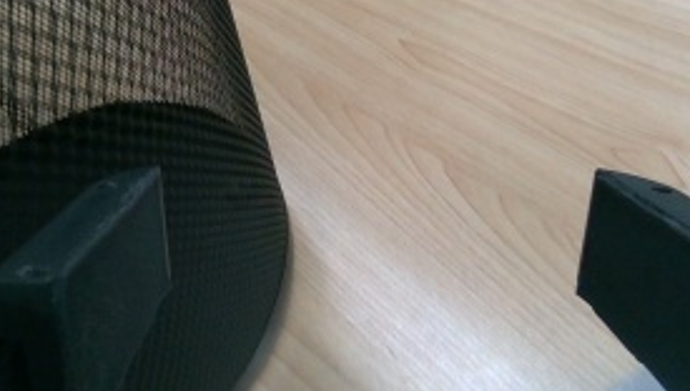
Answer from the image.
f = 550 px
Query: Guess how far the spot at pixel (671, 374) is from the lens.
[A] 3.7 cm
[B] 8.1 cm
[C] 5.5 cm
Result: [B]
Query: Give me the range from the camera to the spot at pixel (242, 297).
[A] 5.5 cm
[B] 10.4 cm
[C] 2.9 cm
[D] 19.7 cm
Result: [D]
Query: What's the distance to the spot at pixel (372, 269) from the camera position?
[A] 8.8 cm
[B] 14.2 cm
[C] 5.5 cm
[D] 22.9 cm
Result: [D]
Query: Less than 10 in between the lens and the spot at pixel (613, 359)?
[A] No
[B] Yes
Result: [B]
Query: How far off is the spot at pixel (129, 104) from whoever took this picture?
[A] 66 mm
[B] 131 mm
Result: [B]
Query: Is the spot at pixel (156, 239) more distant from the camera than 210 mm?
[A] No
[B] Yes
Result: [A]
